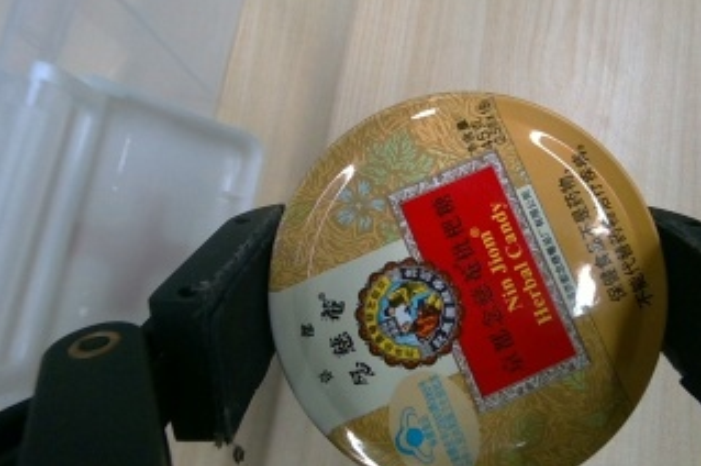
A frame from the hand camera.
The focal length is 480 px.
Looking through the camera, the red rectangular panel is about 7.8cm away.
In reality, the round emblem is 1.7cm wide.
The round emblem appears at a camera distance of 7.8cm.
